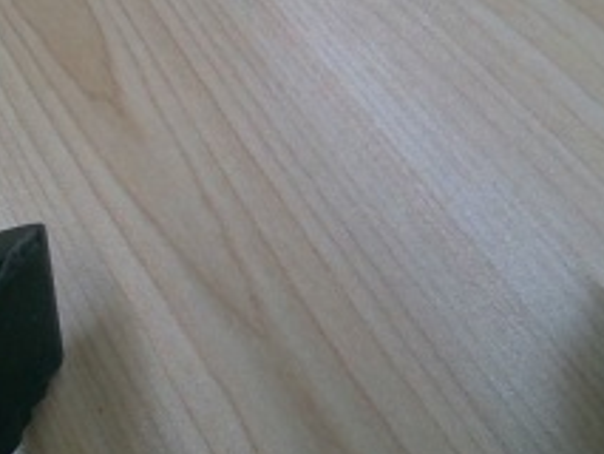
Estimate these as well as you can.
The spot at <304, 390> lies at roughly 9.4 cm from the camera.
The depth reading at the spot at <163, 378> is 9.5 cm.
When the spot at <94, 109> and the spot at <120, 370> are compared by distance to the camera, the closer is the spot at <120, 370>.
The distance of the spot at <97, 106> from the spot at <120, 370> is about 5.0 cm.
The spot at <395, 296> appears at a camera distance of 10.0 cm.
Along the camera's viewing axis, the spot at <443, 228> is 10.5 cm out.
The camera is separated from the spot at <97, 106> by 11.6 cm.
